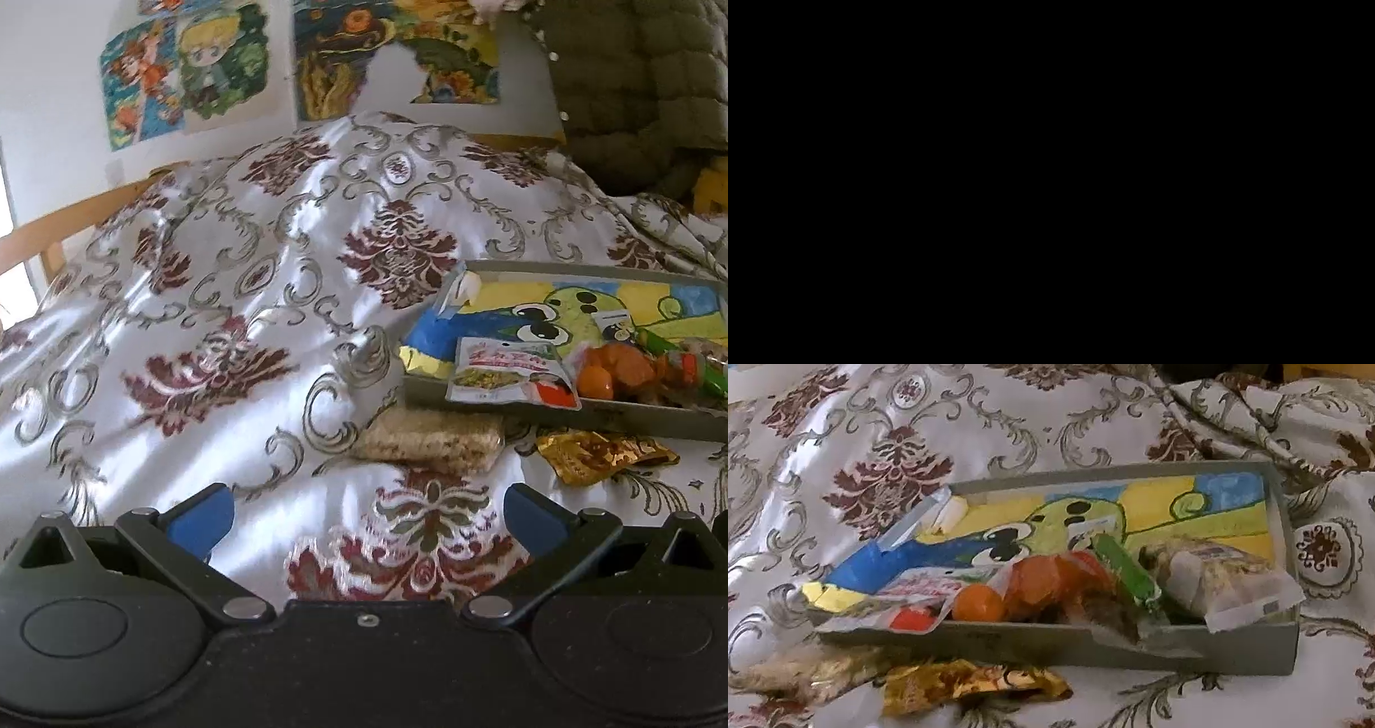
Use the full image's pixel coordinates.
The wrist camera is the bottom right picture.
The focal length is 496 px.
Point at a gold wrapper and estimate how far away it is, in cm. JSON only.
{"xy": [970, 682], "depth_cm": 27.8}
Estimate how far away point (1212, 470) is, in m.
0.43
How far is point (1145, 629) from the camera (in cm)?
24.3
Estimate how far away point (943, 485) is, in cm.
57.0
